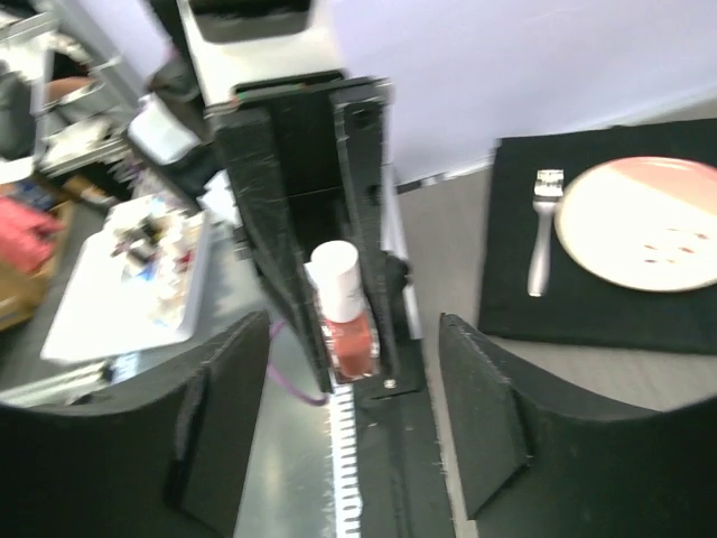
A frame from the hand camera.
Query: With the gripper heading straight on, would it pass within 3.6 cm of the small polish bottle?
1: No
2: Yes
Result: 2
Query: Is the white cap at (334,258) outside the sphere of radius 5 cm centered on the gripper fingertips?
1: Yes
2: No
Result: 2
